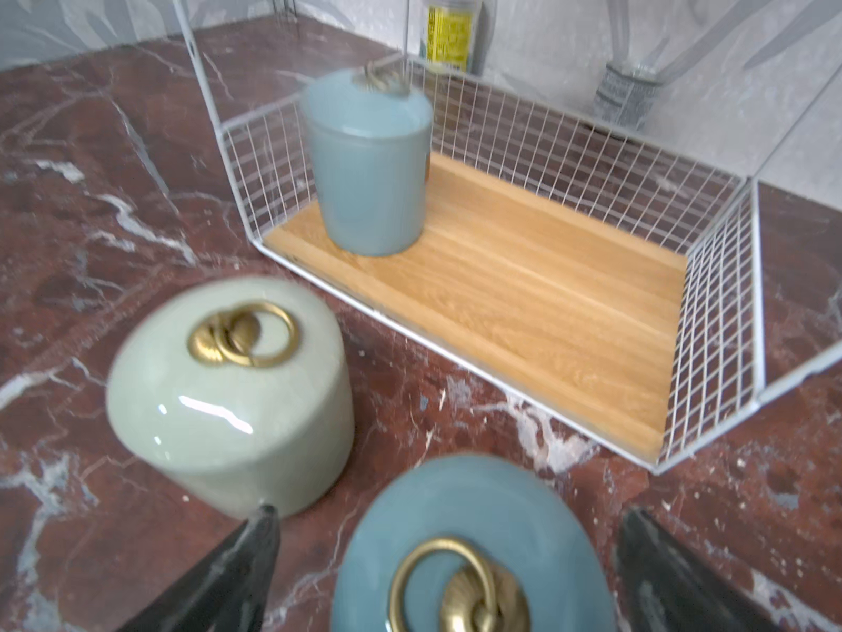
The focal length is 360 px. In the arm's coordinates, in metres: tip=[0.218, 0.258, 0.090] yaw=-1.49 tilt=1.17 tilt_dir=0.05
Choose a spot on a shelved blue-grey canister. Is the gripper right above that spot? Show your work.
Shelved blue-grey canister: at (369, 117)
Spot straight below the gripper: (448, 521)
Gap right in the picture ≈ -0.048 m
Gap up in the picture ≈ 0.189 m
Picture right, in the arm's axes = (cos(yaw), sin(yaw)) = (cos(-1.49), sin(-1.49)) = (0.081, -0.997)
Picture up, in the arm's axes = (-sin(yaw), cos(yaw)) = (0.997, 0.081)
Move = gap right × picture right + gap up × picture up = -0.048 × (0.081, -0.997) + 0.189 × (0.997, 0.081) = (0.185, 0.063) m
New position = tip + move = (0.218, 0.258) + (0.185, 0.063) = (0.403, 0.321) m
Length of the move = √(0.185² + 0.063²) = 0.195 m
Lined up (within 0.02 m)? 0.195 ≥ 0.02, so no
